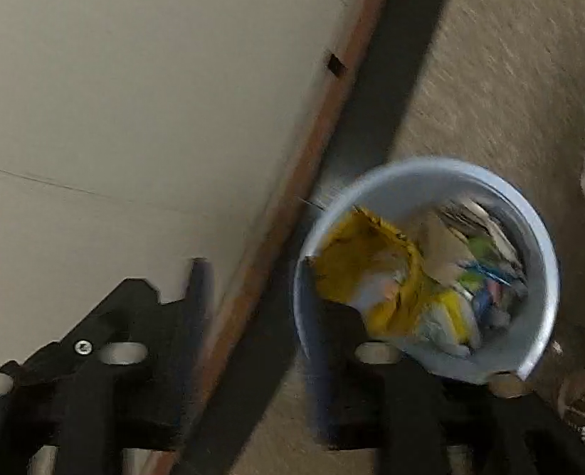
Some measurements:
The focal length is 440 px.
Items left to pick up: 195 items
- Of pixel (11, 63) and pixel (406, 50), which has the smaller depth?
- pixel (11, 63)
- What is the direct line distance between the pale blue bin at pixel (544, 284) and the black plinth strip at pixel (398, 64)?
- around 46.3 centimetres
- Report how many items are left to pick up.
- There are 195 items left to pick up.
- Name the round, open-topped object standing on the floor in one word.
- Bin
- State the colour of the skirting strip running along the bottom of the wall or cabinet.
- The skirting strip is black.
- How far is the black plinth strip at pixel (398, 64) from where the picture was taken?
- around 65.6 centimetres
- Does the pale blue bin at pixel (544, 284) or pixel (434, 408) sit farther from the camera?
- the pale blue bin at pixel (544, 284)
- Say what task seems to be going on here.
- The gripper seems to be handling rubbish at a small waste bin.
